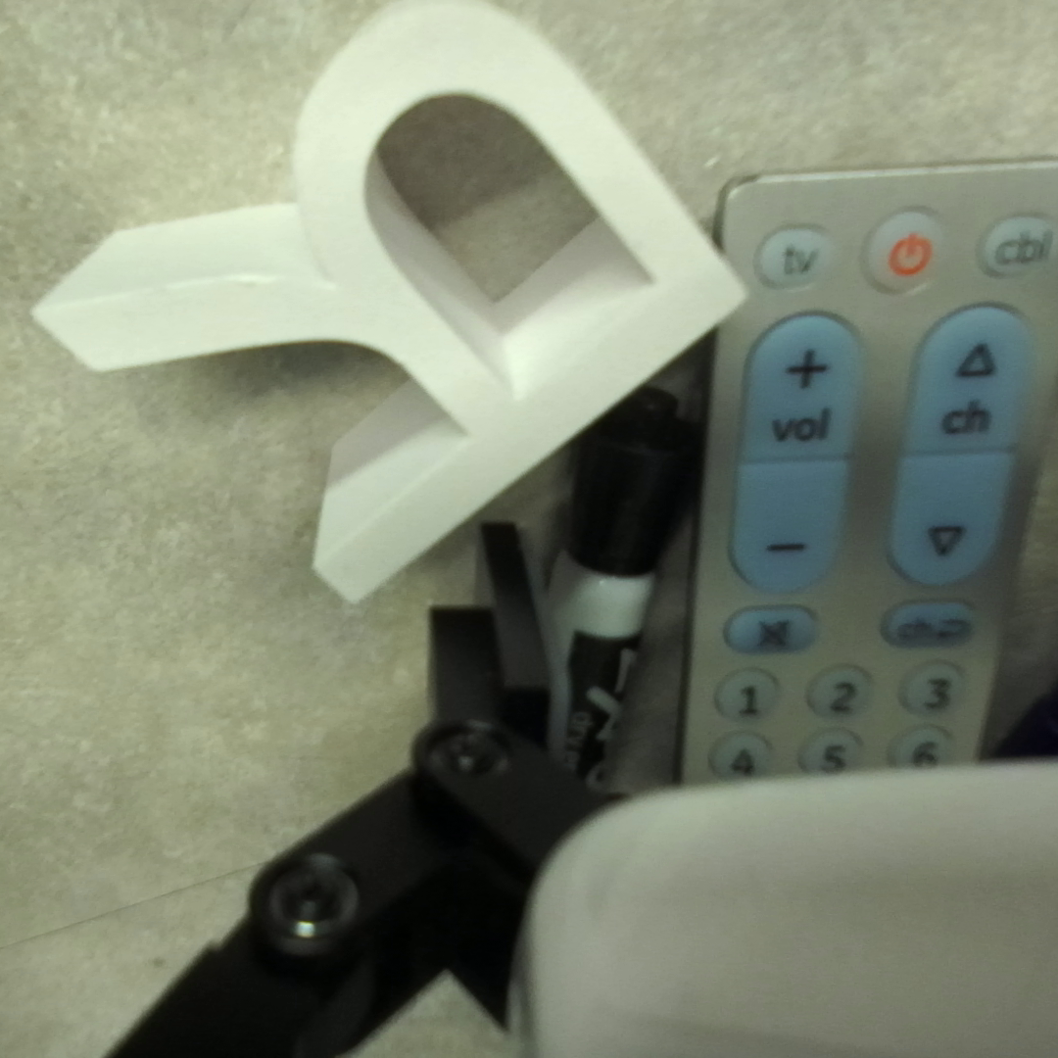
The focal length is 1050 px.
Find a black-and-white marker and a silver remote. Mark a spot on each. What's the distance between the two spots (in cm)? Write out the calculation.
Black-and-white marker: pixel (606, 589), depth ≈ 16.7 cm
Silver remote: pixel (890, 451), depth ≈ 14.9 cm
Offset across the image ≈ 4.2 cm
Depth offset = 16.7 - 14.9 = 1.8 cm
Distance = sqrt(offset across the image^2 + depth offset^2) = sqrt(4.2^2 + 1.8^2) = 4.6 cm
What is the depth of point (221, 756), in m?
0.207
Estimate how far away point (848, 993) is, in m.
0.065
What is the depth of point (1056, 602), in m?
0.186
